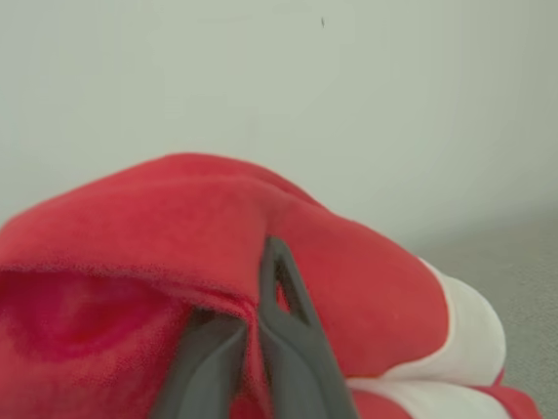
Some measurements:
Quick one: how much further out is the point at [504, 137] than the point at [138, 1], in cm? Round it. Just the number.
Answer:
18
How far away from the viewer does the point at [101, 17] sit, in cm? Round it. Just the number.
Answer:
40
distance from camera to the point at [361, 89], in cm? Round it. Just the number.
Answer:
50
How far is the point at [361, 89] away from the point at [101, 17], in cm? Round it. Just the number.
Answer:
26
